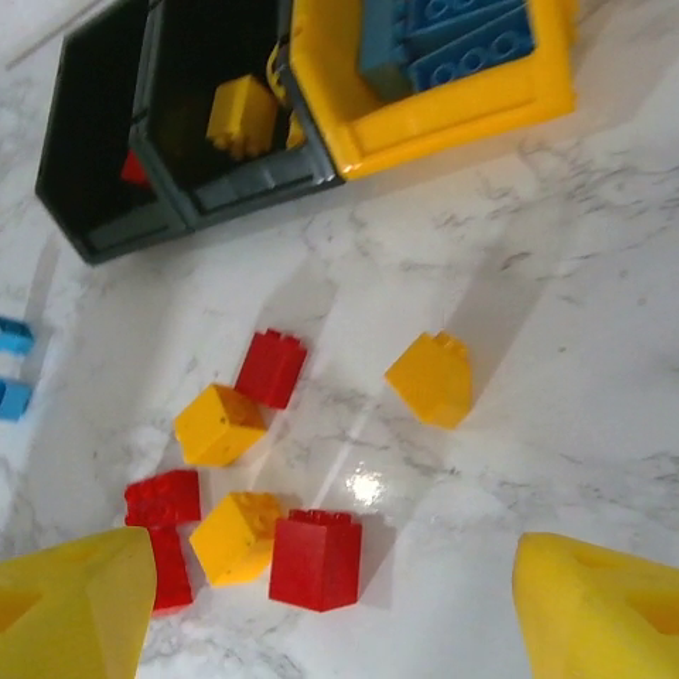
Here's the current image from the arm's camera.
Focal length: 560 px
Input: Starting a slow downward pan at the top of the picture, which would a viewer see before the other: the yellow brick seen at (219, 425) or the yellow lego seen at (232, 543)?
A) the yellow lego
B) the yellow brick
Output: B
Input: Is the yellow lego seen at (232, 543) closest to the right or left edge of the photo?
A) right
B) left
Output: B
